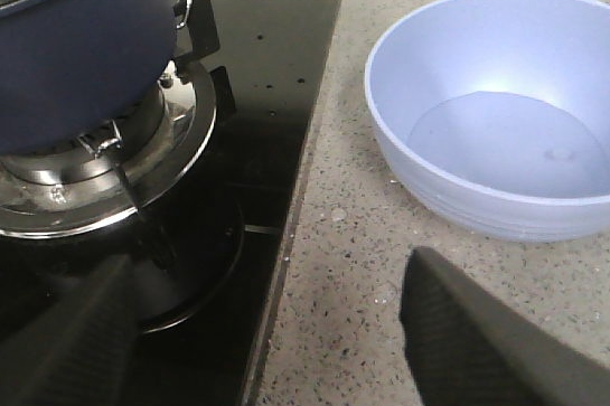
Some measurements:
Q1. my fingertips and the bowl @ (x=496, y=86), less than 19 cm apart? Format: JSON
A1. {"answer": false}

